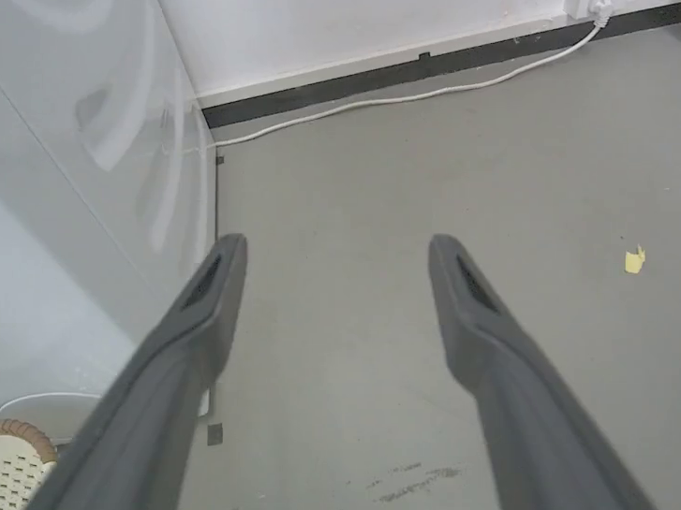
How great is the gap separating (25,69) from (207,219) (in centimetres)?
36.9

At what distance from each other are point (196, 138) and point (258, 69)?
0.172 meters

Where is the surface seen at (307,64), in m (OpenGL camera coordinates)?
(-0.056, 0.325, -0.749)

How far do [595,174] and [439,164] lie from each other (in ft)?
0.698

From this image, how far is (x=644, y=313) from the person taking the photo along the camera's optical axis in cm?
50.8

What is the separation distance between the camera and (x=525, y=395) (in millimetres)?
73

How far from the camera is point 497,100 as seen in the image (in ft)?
2.492

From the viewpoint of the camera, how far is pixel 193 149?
634mm

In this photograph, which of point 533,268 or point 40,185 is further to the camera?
point 533,268

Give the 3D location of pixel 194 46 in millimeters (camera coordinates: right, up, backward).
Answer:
(-233, 333, -692)

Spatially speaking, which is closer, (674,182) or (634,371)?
(634,371)

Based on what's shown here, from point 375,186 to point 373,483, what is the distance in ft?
1.292

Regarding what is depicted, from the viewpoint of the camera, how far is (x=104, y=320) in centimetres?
31.2

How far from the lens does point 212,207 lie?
67.5cm

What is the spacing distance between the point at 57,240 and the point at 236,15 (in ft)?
1.787

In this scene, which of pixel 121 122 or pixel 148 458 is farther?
pixel 121 122

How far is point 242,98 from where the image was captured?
30.43 inches

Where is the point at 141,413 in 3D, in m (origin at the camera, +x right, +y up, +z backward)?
(-0.029, -0.023, -0.066)

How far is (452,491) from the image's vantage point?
428 mm

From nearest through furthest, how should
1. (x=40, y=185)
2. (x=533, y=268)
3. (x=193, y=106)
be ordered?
1. (x=40, y=185)
2. (x=533, y=268)
3. (x=193, y=106)

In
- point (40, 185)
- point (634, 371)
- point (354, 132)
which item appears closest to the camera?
point (40, 185)

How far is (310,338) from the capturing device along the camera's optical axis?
0.539 m

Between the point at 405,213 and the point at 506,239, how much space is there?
13.6 cm
